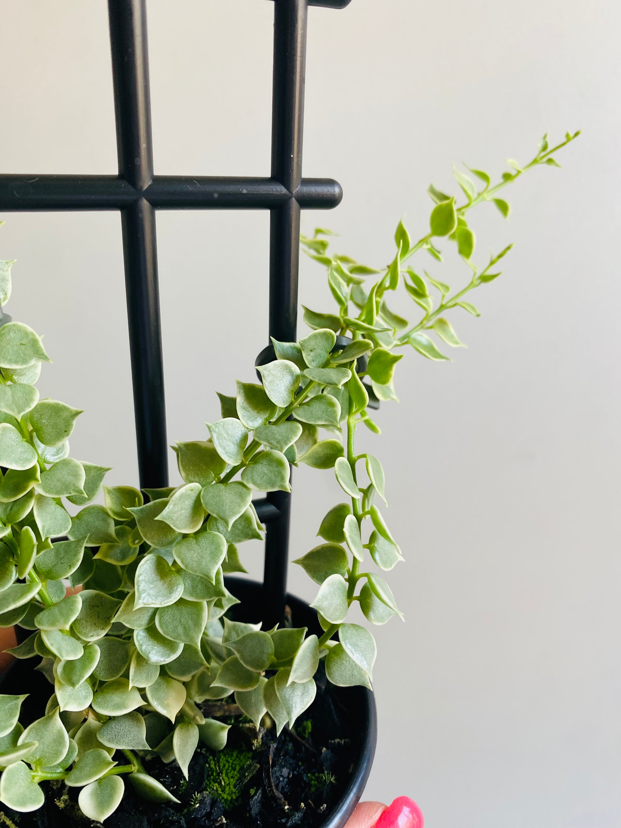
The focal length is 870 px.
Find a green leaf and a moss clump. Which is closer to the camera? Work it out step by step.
Green leaf: pixel (294, 694), depth ≈ 22.7 cm
Moss clump: pixel (228, 774), depth ≈ 26.1 cm
Depths: 22.7 < 26.1
Closer: green leaf
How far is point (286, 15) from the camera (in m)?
0.219
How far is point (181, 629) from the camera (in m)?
0.220
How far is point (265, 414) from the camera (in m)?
0.223
